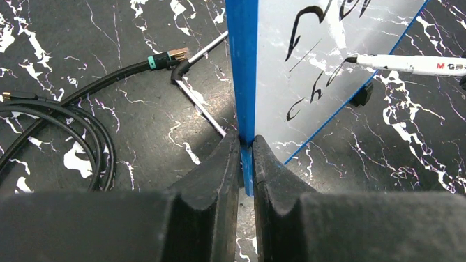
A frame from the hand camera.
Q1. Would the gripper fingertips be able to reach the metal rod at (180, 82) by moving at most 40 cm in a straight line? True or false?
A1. true

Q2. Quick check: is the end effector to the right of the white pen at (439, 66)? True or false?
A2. false

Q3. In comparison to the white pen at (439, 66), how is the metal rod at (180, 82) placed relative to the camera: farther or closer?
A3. farther

